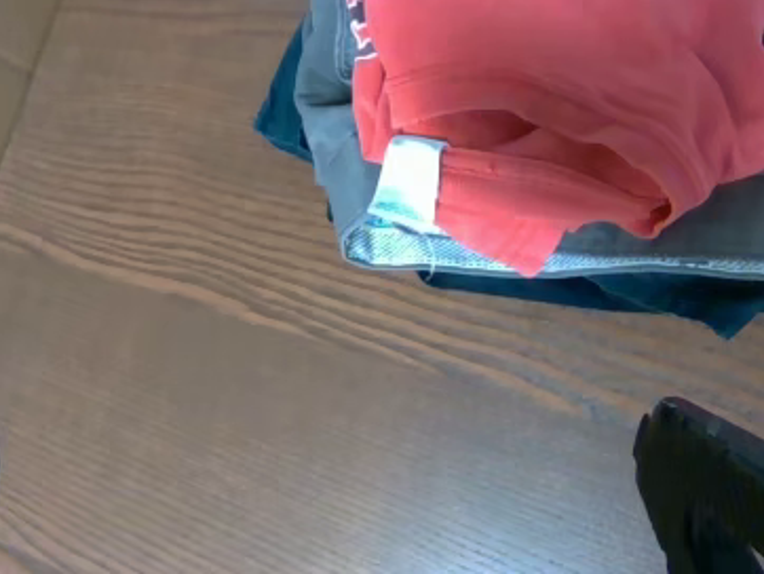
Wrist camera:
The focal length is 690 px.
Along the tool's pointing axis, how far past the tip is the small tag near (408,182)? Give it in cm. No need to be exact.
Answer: 18 centimeters.
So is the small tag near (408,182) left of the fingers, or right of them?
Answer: Right.
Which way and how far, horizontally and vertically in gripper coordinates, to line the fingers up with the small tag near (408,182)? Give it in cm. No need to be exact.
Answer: 4 centimeters right; 5 centimeters down.
